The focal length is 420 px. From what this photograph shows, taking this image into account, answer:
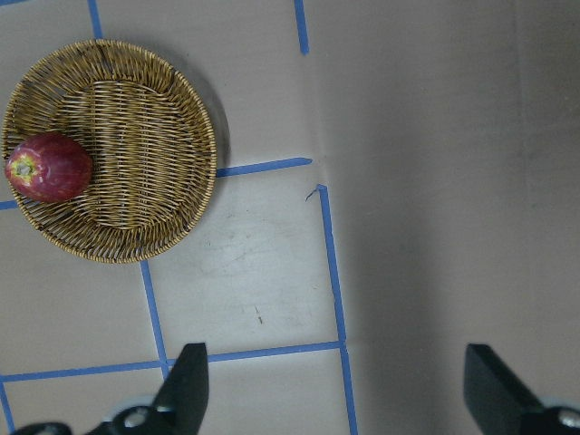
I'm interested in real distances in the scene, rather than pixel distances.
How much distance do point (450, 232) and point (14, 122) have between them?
52.3cm

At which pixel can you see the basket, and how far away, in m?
(137,154), 0.497 m

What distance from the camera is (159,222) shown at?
50.5 centimetres

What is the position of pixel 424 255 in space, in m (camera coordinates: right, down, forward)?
(0.157, 0.046, 0.506)

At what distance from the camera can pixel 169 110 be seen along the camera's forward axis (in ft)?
1.59

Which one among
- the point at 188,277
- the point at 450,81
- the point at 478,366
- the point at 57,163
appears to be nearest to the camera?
the point at 478,366

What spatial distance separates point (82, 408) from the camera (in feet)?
1.82

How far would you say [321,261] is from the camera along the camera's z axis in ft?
1.68

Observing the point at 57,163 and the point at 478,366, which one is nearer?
the point at 478,366

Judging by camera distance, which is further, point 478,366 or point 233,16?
point 233,16

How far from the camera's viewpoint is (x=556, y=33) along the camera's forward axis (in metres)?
0.47

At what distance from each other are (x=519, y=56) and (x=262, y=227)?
0.35m

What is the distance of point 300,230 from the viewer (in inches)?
20.03

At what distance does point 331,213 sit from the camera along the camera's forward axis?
0.50 meters

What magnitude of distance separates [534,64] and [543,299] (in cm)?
27.7

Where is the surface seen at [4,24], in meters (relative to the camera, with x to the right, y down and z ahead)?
(-0.343, -0.228, 0.492)

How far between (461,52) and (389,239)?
9.03 inches

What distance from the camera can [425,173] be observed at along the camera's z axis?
49.3 cm
